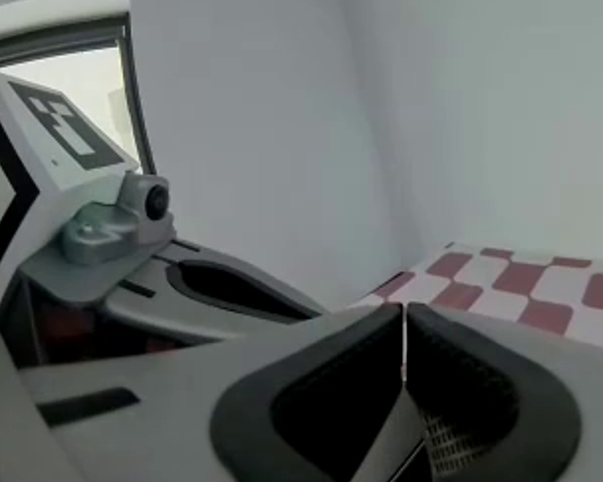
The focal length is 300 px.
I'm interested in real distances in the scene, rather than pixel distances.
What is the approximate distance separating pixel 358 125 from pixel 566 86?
1083mm

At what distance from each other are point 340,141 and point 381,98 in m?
0.319

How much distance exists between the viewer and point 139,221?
147mm

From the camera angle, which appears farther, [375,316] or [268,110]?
[268,110]

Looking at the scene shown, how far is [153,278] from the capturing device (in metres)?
0.141

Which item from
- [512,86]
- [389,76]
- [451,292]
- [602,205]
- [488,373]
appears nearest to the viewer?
[488,373]

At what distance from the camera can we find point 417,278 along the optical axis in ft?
1.703

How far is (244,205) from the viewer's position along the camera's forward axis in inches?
54.28

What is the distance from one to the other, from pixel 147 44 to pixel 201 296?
4.446 ft

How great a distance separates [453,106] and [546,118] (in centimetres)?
40.2

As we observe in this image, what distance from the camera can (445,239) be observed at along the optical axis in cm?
139.7

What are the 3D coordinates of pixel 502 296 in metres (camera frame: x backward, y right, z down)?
(-0.380, 0.280, 0.097)

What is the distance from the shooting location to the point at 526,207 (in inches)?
35.58

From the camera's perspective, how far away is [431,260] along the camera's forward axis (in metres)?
0.555

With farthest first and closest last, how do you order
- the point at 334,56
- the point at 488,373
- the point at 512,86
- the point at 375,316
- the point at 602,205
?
the point at 334,56 → the point at 512,86 → the point at 602,205 → the point at 375,316 → the point at 488,373

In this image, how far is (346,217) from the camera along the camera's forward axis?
1.599 m

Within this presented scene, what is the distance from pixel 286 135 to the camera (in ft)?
4.543

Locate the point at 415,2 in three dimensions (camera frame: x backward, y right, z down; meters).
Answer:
(-0.916, 0.418, -0.976)

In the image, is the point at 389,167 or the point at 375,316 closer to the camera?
the point at 375,316

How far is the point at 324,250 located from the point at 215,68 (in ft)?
3.296

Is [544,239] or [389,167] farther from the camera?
[389,167]

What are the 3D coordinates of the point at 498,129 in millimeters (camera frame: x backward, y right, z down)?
(-866, 701, -379)

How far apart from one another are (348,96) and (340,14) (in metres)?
0.476
